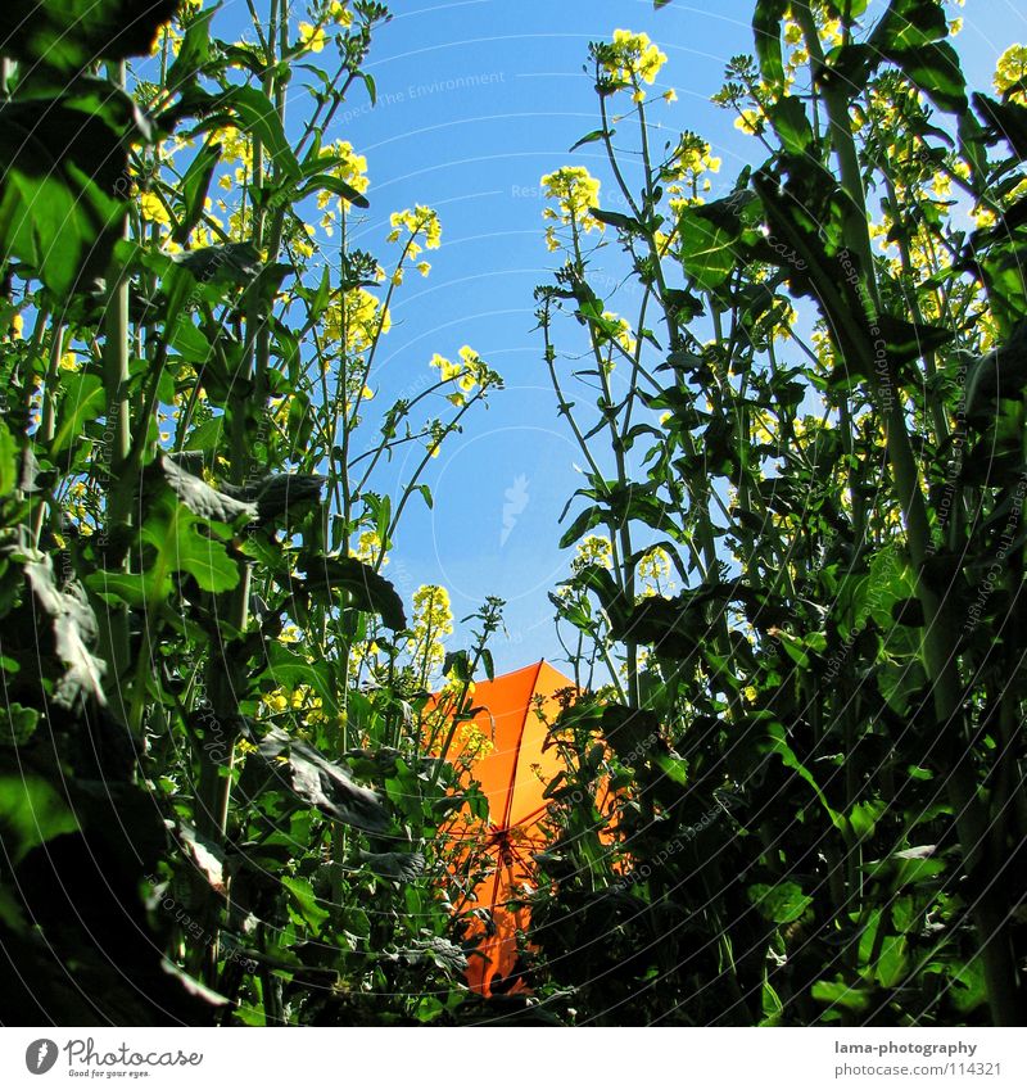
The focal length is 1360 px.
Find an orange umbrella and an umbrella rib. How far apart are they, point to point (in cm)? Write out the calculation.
Orange umbrella: pixel (511, 809), depth ≈ 388.0 cm
Umbrella rib: pixel (519, 747), depth ≈ 382.8 cm
Gap across the image ≈ 18.5 cm
Depth gap = 388.0 − 382.8 = 5.2 cm
Distance = √(gap across the image² + depth gap²) = √(18.5² + 5.2²) = 19.2 cm
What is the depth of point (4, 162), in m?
1.684
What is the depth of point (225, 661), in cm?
193.7
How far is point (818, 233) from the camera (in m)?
1.985
